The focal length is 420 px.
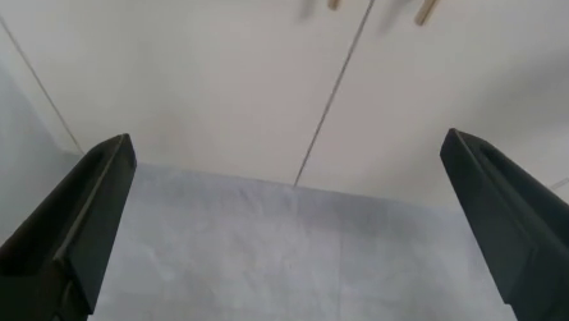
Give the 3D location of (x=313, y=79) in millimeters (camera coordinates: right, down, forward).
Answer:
(34, -96, 497)

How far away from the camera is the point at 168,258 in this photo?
0.802 metres

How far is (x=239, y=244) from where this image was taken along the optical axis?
2.748ft

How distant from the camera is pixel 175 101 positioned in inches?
22.08

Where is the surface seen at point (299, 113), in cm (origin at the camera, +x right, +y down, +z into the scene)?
(1.9, -6.4, 56.4)

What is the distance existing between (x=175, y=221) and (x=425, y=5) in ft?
2.067

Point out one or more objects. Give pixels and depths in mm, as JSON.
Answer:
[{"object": "grey floor tiles", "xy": [261, 275], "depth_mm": 818}]

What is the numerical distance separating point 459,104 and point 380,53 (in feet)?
0.465

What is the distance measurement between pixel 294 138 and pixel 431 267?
46.3 cm

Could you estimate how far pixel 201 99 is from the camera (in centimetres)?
55.0

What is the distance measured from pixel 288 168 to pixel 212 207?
0.230 meters

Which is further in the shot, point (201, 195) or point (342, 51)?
point (201, 195)

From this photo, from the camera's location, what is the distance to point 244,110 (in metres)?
0.567

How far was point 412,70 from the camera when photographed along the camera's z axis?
47.3cm

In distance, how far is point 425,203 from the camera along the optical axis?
80.4cm

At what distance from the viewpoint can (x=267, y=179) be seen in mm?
776

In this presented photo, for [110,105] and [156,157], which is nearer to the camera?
[110,105]

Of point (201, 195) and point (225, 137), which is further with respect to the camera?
point (201, 195)
